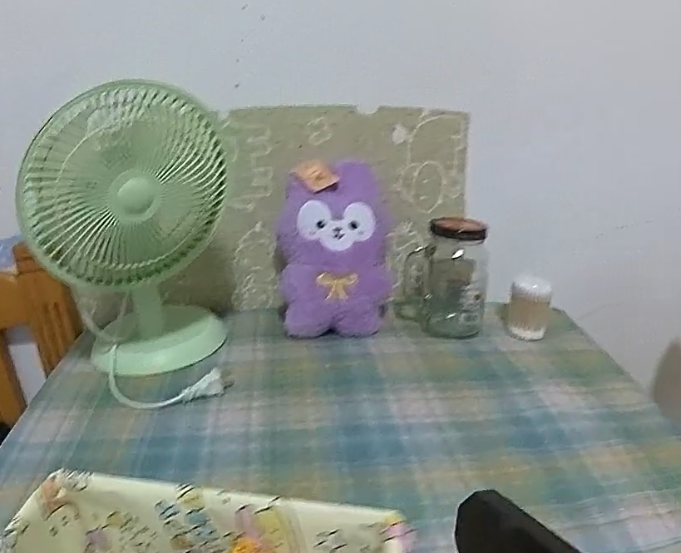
From where the camera is, is the spot at (4,26) the more distant one compared to the spot at (92,411)?
Options: Yes | No
Yes

what's the real distance the spot at (306,408) to the spot at (209,540)
Options: 245 millimeters | 538 millimeters
245 millimeters

Looking at this photo, would you say the spot at (360,461) is nearer to the camera than the spot at (441,381)?
Options: Yes | No
Yes

Which is closer to where the photo was taken from, the spot at (546,384) or the spot at (209,540)?
Options: the spot at (546,384) | the spot at (209,540)
the spot at (209,540)

Please tell me the depth of the spot at (306,408) as seen from the camera.
Options: 472 millimeters | 907 millimeters | 246 millimeters
472 millimeters

Determine the distance from the spot at (546,384) to the spot at (360,461).
Options: 248 millimeters | 364 millimeters
248 millimeters

I need the actual distance from the spot at (441,381) to the spot at (4,26), not the on-screen one.
Options: 174 millimeters | 1490 millimeters | 728 millimeters | 356 millimeters
728 millimeters

